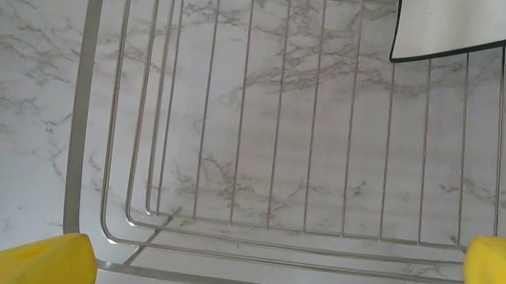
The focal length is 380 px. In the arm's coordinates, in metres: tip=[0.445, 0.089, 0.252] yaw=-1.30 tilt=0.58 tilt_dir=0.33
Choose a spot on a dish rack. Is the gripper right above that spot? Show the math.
Dish rack: at (284, 163)
Going straight down, the gripper lands at: (292, 190)
Offset right in the image ≈ -0.007 m
Offset up in the image ≈ 0.023 m
Image right, in the arm's axes = (cos(yaw), sin(yaw)) = (cos(-1.30), sin(-1.30)) = (0.267, -0.964)
Image up, in the arm's axes = (-sin(yaw), cos(yaw)) = (0.964, 0.267)
Move = offset right × image right + offset up × image up = -0.007 × (0.267, -0.964) + 0.023 × (0.964, 0.267) = (0.020, 0.013) m
Target = tip + move = (0.445, 0.089) + (0.020, 0.013) = (0.465, 0.102) m
Length of the move = √(0.020² + 0.013²) = 0.024 m
Lined up (within 0.02 m)? 0.024 ≥ 0.02, so no
